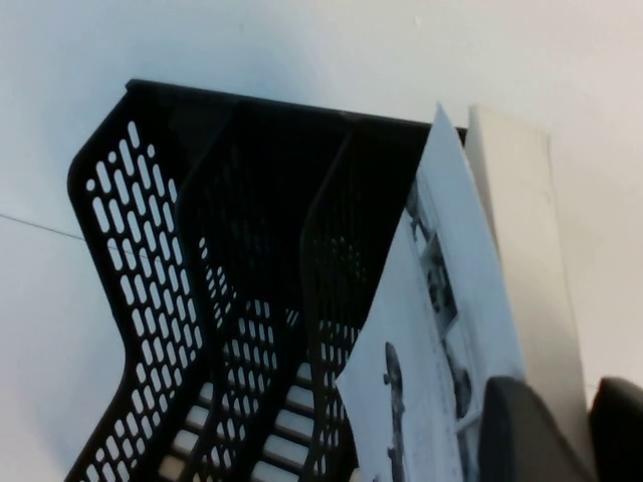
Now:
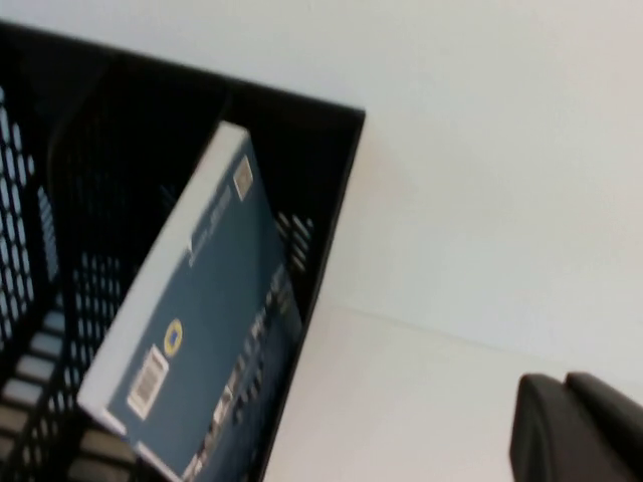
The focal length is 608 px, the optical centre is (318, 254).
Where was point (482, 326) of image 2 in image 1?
out of view
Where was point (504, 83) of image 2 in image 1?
out of view
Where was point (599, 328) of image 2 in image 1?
out of view
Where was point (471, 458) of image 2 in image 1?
out of view
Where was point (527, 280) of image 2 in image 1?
out of view
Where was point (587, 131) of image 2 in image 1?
out of view
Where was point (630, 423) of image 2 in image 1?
on the gripper
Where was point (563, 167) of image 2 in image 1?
out of view
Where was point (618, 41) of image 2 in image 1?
out of view
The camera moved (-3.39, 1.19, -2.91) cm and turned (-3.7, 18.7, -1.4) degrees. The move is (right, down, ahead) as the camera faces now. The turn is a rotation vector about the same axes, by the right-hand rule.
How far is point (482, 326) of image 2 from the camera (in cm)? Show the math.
Match in image 1: out of view, so can't triangulate
Estimated depth ≈ 56.9 cm
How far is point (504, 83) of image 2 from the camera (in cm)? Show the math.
Match in image 1: out of view, so can't triangulate
Estimated depth ≈ 37.1 cm
